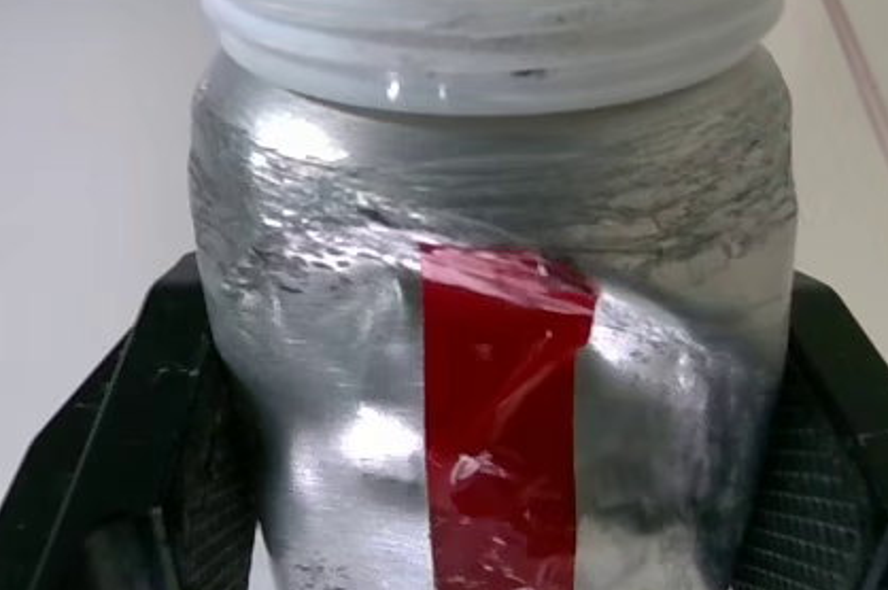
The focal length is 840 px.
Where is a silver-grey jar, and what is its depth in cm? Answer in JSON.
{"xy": [491, 168], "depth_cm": 5.4}
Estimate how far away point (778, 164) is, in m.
0.061
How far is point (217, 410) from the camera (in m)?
0.068
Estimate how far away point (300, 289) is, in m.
0.060
